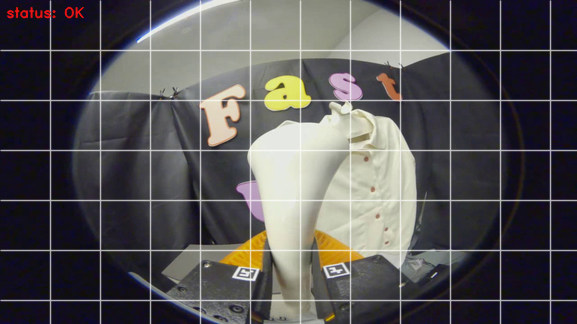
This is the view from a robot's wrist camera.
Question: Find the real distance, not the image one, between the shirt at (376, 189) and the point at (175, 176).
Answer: About 81.9 cm

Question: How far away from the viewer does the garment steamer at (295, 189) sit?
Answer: About 9.8 cm

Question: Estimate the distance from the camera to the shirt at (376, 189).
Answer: About 33.9 cm

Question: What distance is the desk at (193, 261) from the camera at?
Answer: About 35.9 cm

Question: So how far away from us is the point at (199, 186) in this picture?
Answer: About 62.8 cm

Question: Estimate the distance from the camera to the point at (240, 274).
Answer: About 5.4 cm

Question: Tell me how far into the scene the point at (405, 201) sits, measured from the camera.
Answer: About 35.1 cm

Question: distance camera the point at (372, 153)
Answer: About 34.5 cm

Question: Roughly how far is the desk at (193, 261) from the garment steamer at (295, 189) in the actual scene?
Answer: About 61.6 cm

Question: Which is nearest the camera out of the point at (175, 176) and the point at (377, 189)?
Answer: The point at (377, 189)

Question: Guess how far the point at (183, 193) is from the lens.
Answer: About 56.2 cm

